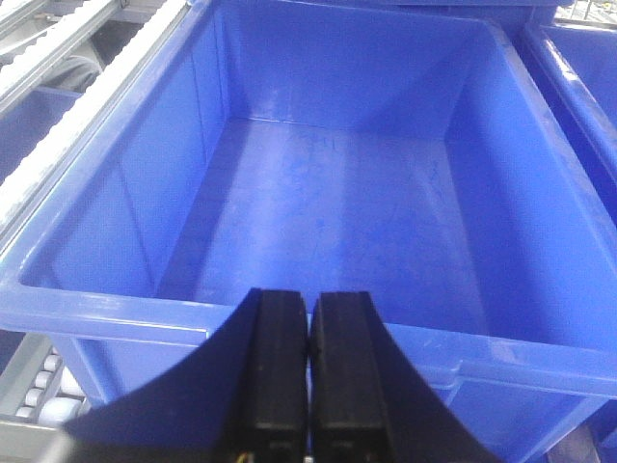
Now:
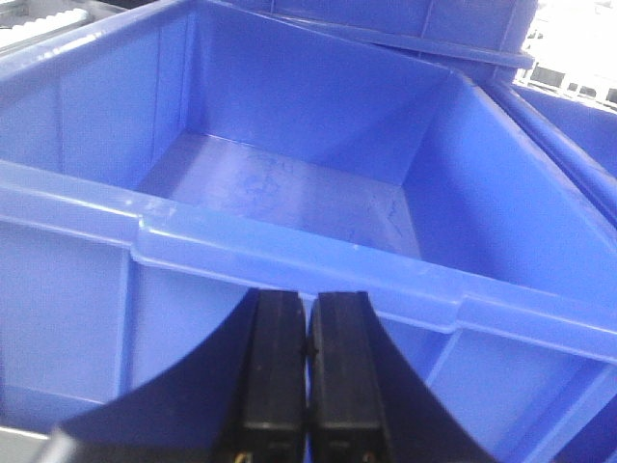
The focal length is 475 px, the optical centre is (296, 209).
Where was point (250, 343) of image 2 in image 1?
on the gripper
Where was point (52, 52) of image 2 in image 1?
[111, 141]
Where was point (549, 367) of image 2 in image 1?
[544, 390]
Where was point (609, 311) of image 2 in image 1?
[590, 355]
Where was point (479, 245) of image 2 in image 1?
[511, 227]
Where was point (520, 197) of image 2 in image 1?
[543, 190]
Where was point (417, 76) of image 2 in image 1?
[449, 33]
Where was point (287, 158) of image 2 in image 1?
[328, 130]
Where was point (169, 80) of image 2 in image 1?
[207, 87]
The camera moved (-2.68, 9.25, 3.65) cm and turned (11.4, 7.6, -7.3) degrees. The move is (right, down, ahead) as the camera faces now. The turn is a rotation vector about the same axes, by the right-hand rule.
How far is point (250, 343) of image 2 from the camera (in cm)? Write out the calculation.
In image 1: it moves with the camera, so can't triangulate
Estimated depth ≈ 9.5 cm
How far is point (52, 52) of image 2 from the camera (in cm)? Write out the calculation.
In image 1: (111, 141)
Lens distortion: small
With the camera's turn undone = (111, 141) rotated by (-11.4, -7.6, 7.3) degrees = (42, 206)
Shift in y = 206 − 52 = 154 px
Pixels from centre = 206 − 209 = -3 px
Depth = (focal length × move down − pixels from centre × move ahead) / shift = (475 × 9.25 − (-3) × 3.65) / 154 = (4393.75 − (-10.95)) / 154 = 4404.7 / 154 = 28.6 cm
